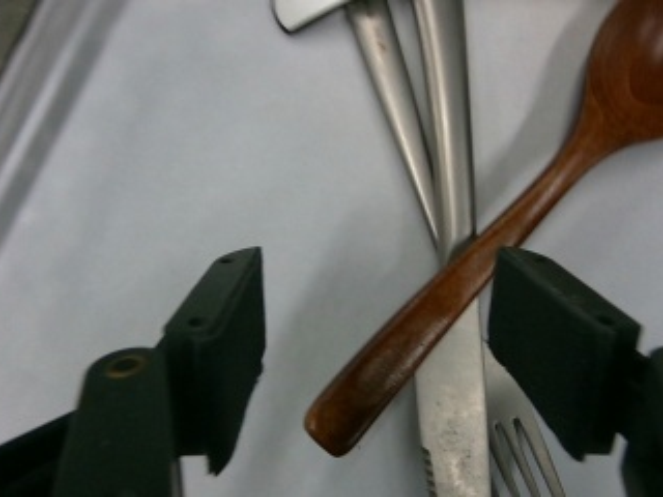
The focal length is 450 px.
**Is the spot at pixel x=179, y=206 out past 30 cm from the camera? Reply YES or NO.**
NO

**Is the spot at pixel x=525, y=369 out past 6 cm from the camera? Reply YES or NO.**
YES

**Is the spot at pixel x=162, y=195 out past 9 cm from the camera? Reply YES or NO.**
YES

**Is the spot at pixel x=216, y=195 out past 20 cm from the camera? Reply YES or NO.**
NO

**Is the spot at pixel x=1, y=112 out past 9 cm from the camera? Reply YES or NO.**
YES

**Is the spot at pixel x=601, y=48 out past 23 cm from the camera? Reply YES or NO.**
NO

